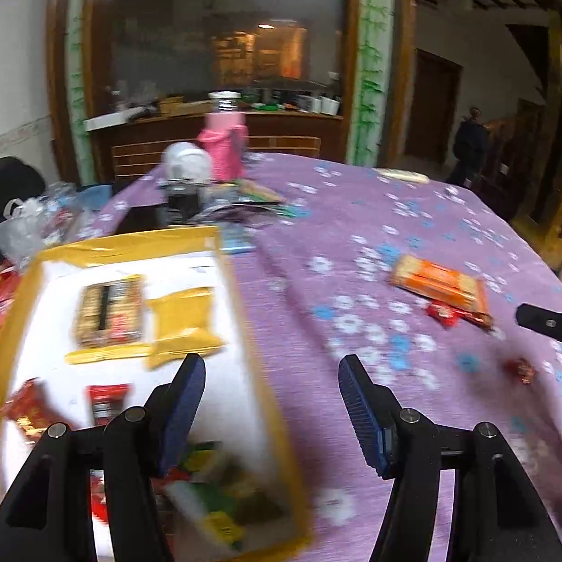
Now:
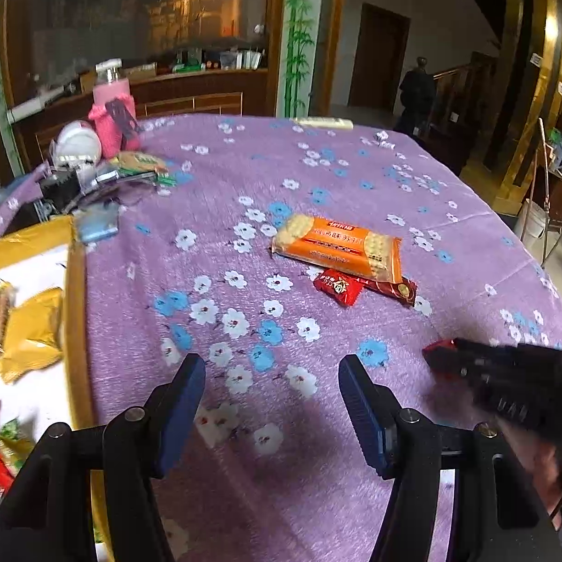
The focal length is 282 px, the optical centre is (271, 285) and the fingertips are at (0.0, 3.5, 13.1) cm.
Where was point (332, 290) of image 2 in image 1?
[438, 316]
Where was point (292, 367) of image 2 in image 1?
[419, 369]
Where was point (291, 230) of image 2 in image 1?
[406, 268]
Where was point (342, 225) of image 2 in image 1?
[441, 267]
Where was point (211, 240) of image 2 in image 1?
[342, 268]
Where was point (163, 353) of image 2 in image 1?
[327, 352]
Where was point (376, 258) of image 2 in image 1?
[469, 293]
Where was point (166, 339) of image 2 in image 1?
[330, 341]
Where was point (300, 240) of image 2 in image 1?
[415, 276]
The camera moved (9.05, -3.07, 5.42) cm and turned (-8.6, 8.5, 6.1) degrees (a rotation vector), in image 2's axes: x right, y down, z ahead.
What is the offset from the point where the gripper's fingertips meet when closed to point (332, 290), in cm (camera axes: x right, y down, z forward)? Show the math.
Match in image 1: (438, 316)
Lens distortion: too large to triangulate
Estimated depth ≈ 23.7 cm
Right of the camera = (x - centre x) × depth / focal length = (332 - 271) × 23.7 / 282 = 5.1 cm
Down from the camera = (y - centre y) × depth / focal length = (290 - 285) × 23.7 / 282 = 0.4 cm
From the fingertips = (right, down, depth) - fingertips = (5.1, 0.4, 23.7) - (0.0, 3.5, 13.1) = (5.1, -3.1, 10.6) cm
Between the fingers? no
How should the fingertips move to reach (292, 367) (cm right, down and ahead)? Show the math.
Match in image 1: (419, 369)
Lens distortion: too large to triangulate
Estimated depth ≈ 19.6 cm
Right of the camera ≈ 1.5 cm
Down from the camera ≈ 5.9 cm
From the fingertips = (right, down, depth) - fingertips = (1.5, 5.9, 19.6) - (0.0, 3.5, 13.1) = (1.5, 2.4, 6.5) cm
Between the fingers? no
